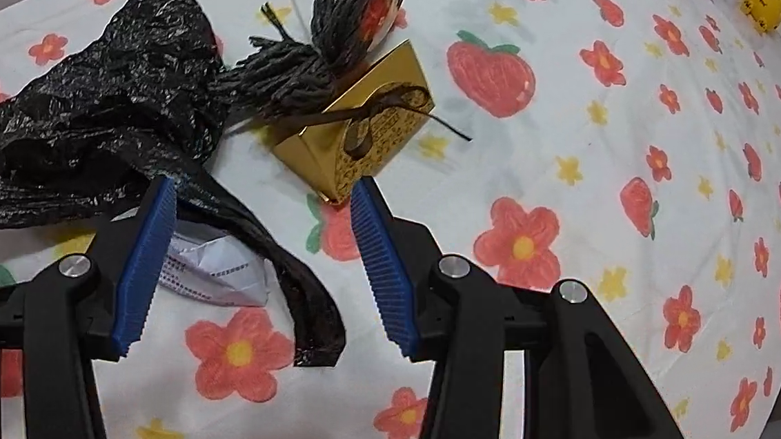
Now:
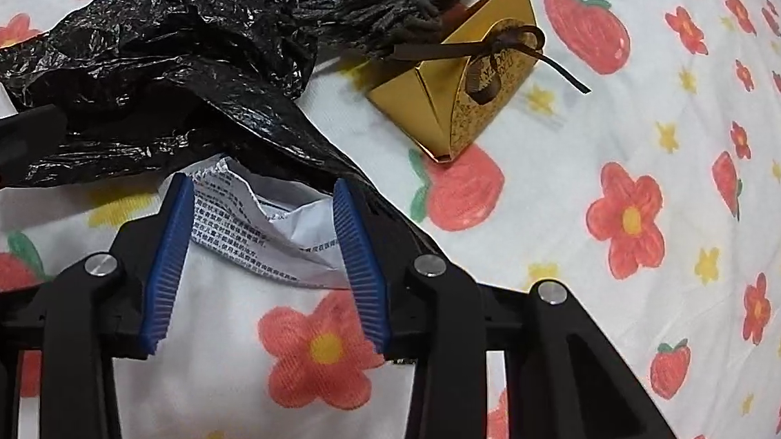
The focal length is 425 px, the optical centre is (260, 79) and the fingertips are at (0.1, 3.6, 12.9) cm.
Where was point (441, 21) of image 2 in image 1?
[333, 87]
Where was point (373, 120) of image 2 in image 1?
[277, 171]
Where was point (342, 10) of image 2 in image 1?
[248, 82]
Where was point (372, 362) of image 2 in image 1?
[278, 364]
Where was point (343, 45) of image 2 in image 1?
[251, 111]
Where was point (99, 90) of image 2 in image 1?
[56, 154]
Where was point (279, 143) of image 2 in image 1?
[185, 197]
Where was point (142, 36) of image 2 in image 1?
[86, 112]
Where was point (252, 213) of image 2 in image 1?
[169, 248]
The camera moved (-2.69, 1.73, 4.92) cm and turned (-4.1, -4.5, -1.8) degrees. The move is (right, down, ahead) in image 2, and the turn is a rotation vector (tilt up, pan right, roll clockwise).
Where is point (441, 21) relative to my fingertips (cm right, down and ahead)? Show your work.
In image 1: (333, 87)
Lens distortion: too large to triangulate
Depth: about 18.1 cm
Right of the camera: about 8.3 cm
Down from the camera: about -2.6 cm
From the fingertips = (right, down, depth) - fingertips = (8.3, -2.6, 18.1) - (0.1, 3.6, 12.9) = (8.2, -6.2, 5.2) cm
Between the fingers? no
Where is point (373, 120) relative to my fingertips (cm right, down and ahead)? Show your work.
In image 1: (277, 171)
Lens distortion: small
Without the rotation = (277, 171) rotated by (4.1, 4.5, 1.8) degrees = (308, 141)
Disparity in x = 308 - 373 = -65 px
Pixels from centre = 308 - 260 = 48 px
Depth = (focal length * move right - pixels from centre * move ahead) / disparity = (425 * (-2.69) - 48 * 4.92) / (-65) = (-1143.25 - 236.16) / (-65) = -1379.41 / (-65) = 21.2 cm
Right of the camera: about 5.8 cm
Down from the camera: about 2.1 cm
From the fingertips = (right, down, depth) - fingertips = (5.8, 2.1, 21.2) - (0.1, 3.6, 12.9) = (5.7, -1.5, 8.3) cm
Between the fingers? no
